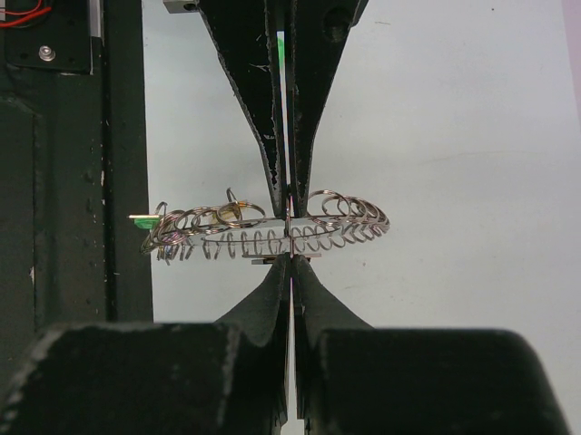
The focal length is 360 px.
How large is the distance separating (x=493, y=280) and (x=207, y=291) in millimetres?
396

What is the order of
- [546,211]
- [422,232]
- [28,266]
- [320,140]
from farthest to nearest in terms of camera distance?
[546,211]
[422,232]
[320,140]
[28,266]

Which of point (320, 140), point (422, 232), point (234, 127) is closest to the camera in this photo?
point (234, 127)

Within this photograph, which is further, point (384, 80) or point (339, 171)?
point (384, 80)

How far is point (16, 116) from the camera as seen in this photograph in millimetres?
336

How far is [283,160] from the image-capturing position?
133mm

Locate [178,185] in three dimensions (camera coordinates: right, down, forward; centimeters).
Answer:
(-12.5, -3.7, 38.1)

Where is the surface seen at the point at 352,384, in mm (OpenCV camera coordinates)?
(5, 14, 31)

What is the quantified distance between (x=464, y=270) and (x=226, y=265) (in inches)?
12.79

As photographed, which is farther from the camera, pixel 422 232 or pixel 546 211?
pixel 546 211

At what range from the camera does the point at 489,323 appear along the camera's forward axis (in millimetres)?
493

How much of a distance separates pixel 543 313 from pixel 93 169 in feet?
2.06

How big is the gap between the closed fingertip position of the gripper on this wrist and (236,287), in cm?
25.6

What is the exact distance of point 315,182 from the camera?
0.43m

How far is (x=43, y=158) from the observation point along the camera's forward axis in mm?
340

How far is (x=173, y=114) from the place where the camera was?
0.39 metres

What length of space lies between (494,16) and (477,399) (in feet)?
2.28

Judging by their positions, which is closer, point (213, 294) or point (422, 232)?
point (213, 294)

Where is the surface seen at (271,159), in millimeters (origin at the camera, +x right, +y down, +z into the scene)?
(-8, -22, 131)

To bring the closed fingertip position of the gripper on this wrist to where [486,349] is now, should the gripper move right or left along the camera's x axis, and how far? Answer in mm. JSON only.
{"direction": "right", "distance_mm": 19}

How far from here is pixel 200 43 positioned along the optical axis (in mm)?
404

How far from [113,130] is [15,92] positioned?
90 millimetres

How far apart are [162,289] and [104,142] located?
16.3 centimetres

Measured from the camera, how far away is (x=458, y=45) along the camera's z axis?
52.6cm

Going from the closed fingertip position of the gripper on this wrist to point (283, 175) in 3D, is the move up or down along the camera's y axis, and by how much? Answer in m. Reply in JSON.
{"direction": "up", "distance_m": 0.034}

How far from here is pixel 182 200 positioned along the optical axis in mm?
380

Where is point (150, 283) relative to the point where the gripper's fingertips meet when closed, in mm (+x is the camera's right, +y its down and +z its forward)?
(-149, 49, 217)
